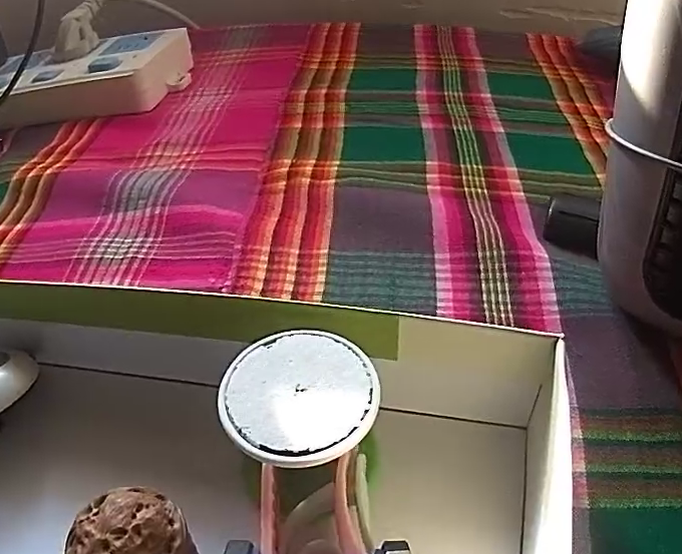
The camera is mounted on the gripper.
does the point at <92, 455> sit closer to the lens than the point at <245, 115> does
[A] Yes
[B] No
A
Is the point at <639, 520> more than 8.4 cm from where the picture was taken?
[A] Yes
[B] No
A
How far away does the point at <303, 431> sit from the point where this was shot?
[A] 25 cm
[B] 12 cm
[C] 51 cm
B
